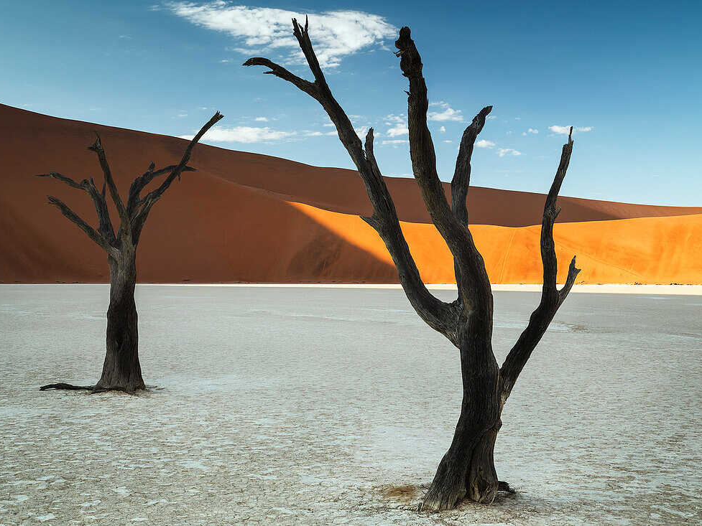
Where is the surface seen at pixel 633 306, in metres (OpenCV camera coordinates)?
(10.80, 1.68, 26.16)

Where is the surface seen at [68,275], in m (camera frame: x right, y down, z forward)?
(-23.13, 1.00, 55.33)

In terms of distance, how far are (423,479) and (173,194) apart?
6507 centimetres

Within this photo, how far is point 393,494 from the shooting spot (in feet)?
14.6

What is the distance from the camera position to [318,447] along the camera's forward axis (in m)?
5.61

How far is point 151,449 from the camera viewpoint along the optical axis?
217 inches

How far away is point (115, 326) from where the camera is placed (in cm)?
811

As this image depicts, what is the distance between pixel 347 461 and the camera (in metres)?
5.23

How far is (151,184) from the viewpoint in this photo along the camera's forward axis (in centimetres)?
6517

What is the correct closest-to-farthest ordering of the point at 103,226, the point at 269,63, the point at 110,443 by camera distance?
the point at 269,63, the point at 110,443, the point at 103,226

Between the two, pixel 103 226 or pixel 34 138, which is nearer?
pixel 103 226

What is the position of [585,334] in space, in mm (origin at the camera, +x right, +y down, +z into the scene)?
(5302, 1605, 15414)

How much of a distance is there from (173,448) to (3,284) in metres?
49.2

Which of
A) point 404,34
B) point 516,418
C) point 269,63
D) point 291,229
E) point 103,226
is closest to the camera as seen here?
point 404,34

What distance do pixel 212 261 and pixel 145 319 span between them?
43.2 meters

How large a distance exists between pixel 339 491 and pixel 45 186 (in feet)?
219

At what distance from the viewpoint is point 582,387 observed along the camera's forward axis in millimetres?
8472

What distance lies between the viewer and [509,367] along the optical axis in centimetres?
437

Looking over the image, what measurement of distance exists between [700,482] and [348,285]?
46538 millimetres

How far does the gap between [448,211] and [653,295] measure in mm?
37391

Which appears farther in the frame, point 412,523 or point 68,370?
point 68,370

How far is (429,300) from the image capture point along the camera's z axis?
4207 mm

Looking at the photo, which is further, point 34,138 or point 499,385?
point 34,138
